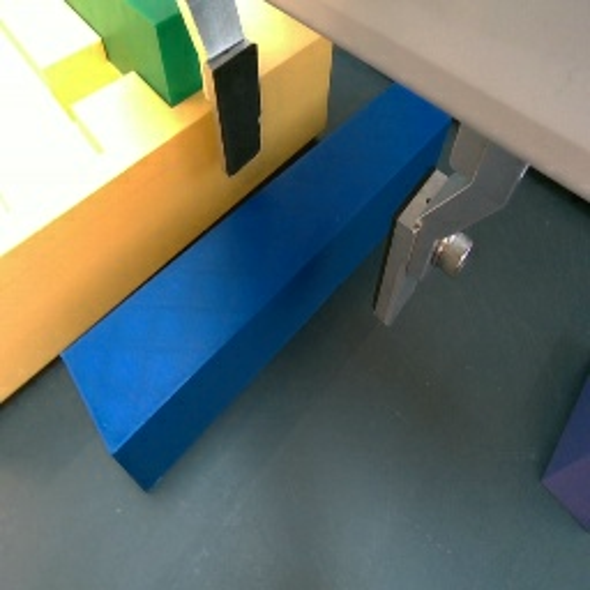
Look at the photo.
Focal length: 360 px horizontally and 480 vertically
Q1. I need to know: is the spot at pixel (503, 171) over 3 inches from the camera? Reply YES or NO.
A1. YES

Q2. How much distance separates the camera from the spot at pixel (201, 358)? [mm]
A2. It's roughly 126 millimeters from the lens.

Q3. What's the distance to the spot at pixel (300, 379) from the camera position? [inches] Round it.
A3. The camera is 6 inches from the spot at pixel (300, 379).

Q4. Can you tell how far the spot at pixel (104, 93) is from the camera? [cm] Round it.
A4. 17 centimeters from the camera.

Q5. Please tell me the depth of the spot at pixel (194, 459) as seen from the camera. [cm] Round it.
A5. Depth: 15 centimeters.

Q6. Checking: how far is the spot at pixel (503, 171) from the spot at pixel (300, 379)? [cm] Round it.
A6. They're about 10 centimeters apart.

